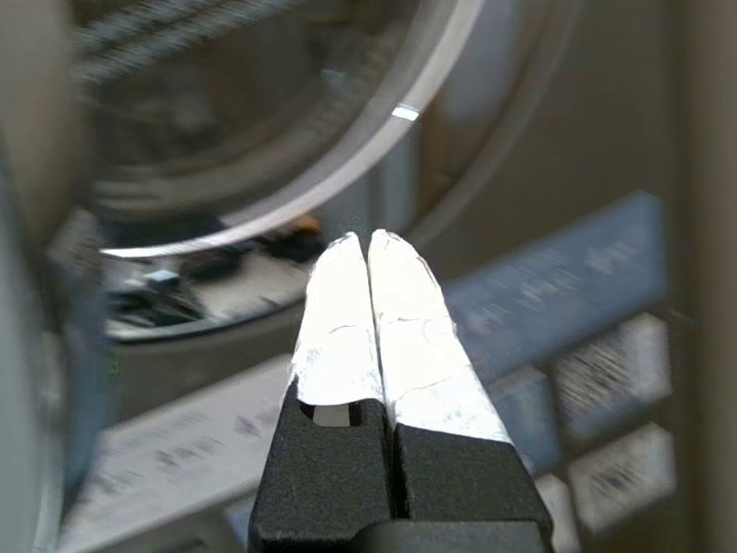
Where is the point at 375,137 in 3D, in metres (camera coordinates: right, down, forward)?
(0.003, -0.086, 0.349)

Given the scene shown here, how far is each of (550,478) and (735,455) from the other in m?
0.249

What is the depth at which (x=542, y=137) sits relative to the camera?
1.329 ft

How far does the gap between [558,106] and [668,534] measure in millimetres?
523

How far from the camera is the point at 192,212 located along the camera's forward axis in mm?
336

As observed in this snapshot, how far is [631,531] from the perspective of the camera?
0.625 metres

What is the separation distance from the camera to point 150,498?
0.404m

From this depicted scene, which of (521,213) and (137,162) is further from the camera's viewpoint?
(521,213)

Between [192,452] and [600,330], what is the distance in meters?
0.346

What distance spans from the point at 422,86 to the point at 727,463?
56.7 centimetres

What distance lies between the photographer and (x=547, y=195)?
1.388 feet

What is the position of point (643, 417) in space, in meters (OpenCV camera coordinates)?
(0.260, 0.134, 0.558)

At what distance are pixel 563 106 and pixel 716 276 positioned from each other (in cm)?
24.3

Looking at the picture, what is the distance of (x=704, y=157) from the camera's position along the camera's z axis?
0.476 metres

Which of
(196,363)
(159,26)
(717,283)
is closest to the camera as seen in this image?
(159,26)

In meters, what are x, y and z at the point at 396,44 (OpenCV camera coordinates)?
(0.016, -0.143, 0.345)

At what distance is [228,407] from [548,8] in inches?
13.63

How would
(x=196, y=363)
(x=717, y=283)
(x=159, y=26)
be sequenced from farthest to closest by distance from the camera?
(x=717, y=283) → (x=196, y=363) → (x=159, y=26)

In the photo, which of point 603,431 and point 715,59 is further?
point 603,431

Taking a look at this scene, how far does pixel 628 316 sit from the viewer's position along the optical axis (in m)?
0.499

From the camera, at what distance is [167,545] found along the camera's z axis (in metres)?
0.427

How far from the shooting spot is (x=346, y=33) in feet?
1.100
